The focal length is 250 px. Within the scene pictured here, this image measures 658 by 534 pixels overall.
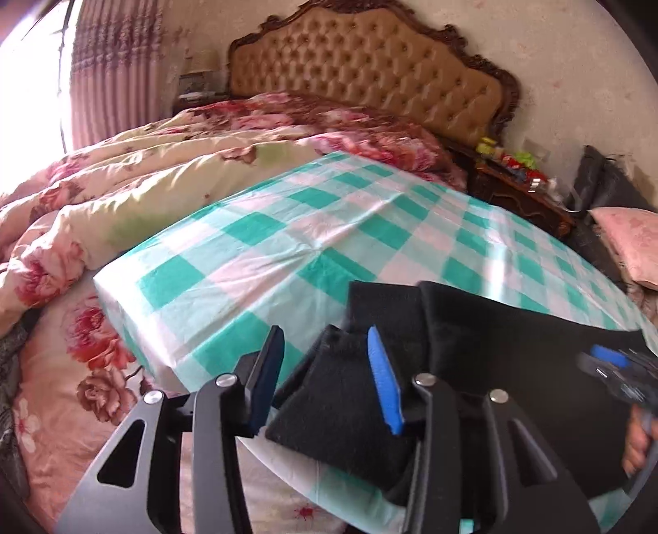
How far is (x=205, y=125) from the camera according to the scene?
810 millimetres

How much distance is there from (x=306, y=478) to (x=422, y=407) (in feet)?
0.33

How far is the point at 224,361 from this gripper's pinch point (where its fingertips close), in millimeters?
76

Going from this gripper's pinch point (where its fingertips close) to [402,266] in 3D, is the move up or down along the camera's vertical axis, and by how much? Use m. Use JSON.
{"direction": "up", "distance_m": 0.040}

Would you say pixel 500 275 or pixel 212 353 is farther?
pixel 500 275

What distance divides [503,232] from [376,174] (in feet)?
0.89

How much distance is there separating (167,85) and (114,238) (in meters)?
1.96

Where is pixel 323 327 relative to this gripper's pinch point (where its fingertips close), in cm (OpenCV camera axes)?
(-0.3, 0.7, 6.0)

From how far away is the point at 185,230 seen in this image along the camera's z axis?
263 mm

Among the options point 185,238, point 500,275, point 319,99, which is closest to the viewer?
point 185,238

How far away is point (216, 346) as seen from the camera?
16.0 centimetres

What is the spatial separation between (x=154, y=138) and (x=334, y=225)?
31.95 inches

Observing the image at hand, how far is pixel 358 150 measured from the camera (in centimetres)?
66.9

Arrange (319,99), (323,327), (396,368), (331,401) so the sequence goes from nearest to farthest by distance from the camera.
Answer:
(396,368), (331,401), (323,327), (319,99)

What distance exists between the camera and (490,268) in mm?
299

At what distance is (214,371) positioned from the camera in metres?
0.15

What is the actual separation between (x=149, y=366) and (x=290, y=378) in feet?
0.39

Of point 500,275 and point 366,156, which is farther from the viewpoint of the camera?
point 366,156

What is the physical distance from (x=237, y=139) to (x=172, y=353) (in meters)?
0.69

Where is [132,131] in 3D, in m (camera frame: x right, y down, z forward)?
(-0.861, -0.618, 0.752)

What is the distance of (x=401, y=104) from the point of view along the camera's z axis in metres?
1.17

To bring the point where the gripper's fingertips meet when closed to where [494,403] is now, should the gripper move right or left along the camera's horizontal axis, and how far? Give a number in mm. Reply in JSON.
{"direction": "right", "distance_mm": 52}

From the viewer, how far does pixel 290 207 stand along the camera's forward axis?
0.32 m

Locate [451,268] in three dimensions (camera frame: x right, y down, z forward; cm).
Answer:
(14.9, -0.4, 28.4)

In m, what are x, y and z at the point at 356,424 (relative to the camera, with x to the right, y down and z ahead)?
(0.016, 0.085, 0.125)

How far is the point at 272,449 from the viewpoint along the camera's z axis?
0.12 meters

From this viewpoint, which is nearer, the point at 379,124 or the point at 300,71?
the point at 379,124
